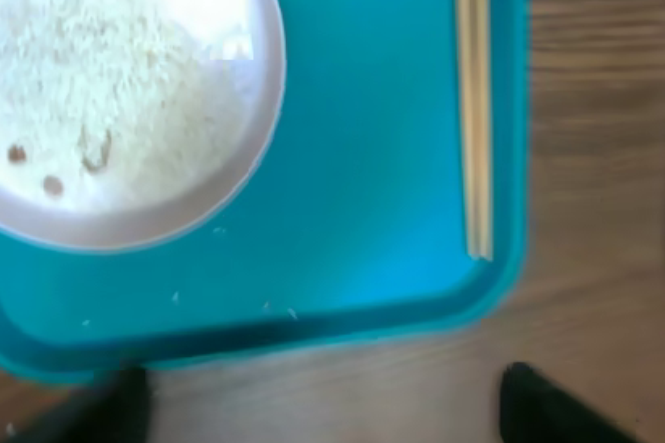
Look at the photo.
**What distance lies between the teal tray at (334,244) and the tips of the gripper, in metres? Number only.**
0.194

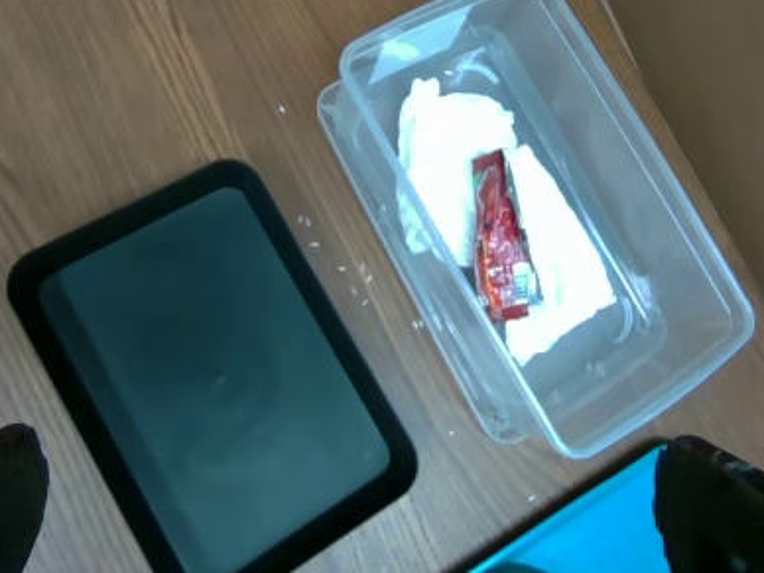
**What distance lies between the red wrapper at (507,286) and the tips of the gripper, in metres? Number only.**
0.420

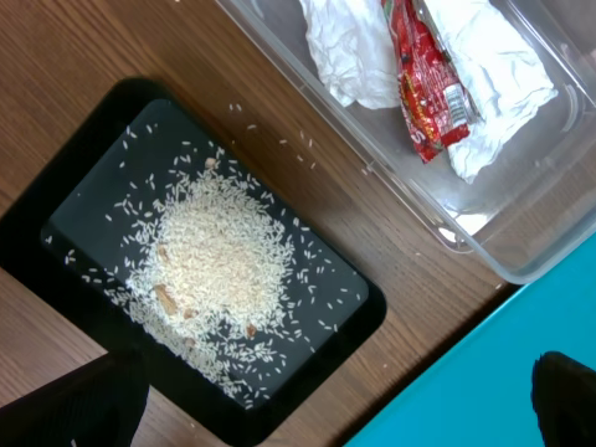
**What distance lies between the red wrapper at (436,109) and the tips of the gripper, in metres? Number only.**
0.270

